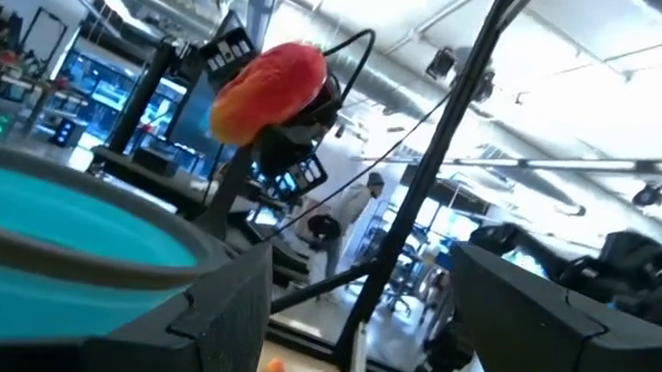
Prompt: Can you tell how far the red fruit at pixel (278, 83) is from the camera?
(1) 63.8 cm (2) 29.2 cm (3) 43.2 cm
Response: 2

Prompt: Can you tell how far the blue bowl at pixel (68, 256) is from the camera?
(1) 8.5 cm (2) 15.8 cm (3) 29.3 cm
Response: 2

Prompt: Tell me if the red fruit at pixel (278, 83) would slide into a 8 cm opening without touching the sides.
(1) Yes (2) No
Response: 1

